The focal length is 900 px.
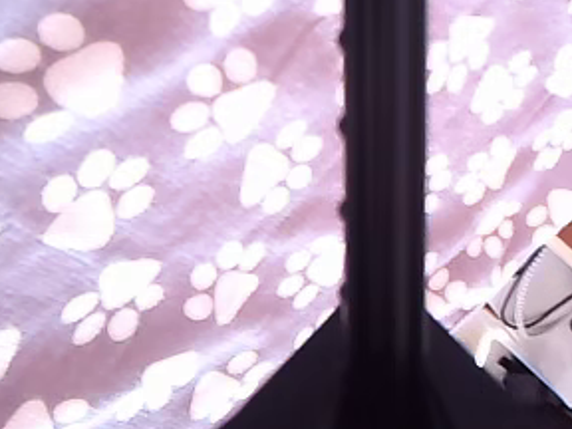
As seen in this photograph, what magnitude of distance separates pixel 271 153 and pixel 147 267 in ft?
0.17

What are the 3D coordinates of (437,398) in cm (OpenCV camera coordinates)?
(1.7, 2.0, 10.0)

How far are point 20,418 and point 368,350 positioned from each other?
208mm

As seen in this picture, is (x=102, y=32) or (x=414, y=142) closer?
(x=414, y=142)

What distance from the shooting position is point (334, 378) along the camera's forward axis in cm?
10.6

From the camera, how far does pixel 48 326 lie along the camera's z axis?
0.27 meters

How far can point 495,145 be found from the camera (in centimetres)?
36.3

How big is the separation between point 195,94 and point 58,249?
0.183 ft

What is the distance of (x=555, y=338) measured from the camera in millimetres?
1595

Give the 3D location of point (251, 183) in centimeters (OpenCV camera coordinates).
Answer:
(-1.1, -1.0, 28.4)

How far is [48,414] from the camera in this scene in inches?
11.40

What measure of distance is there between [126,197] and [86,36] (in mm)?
55

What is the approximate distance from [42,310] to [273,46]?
0.322ft

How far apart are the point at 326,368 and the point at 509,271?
0.34 metres

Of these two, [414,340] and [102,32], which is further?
[102,32]

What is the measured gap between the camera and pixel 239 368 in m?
0.34

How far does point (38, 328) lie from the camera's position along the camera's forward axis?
266 mm

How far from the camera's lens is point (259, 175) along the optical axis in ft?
0.93

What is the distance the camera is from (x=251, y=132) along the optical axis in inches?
10.64

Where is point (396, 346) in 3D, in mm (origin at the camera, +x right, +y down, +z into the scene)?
(12, 14, 99)
